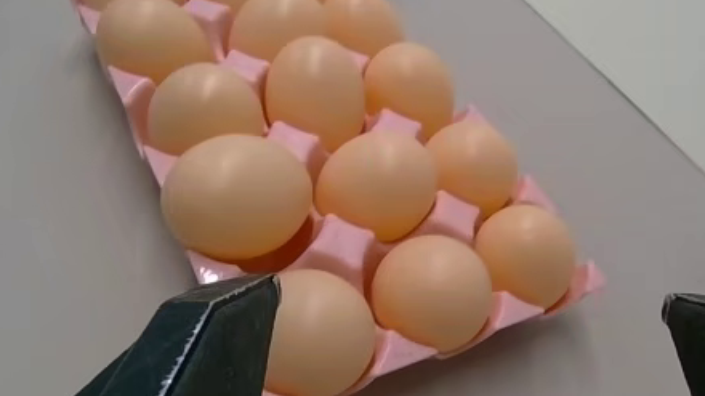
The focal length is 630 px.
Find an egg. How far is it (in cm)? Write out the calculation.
Position in the image: (236, 196)
Endpoints: (161, 198), (310, 198)
Size in pixels = 310 − 161 = 149 px
Actual size ≈ 4.6 cm
Distance = focal length × actual size / size in pixels = 630 × 4.6 / 149 = 19.4 cm
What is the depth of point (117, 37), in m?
0.238
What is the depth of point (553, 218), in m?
0.231
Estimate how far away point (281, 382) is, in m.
0.177
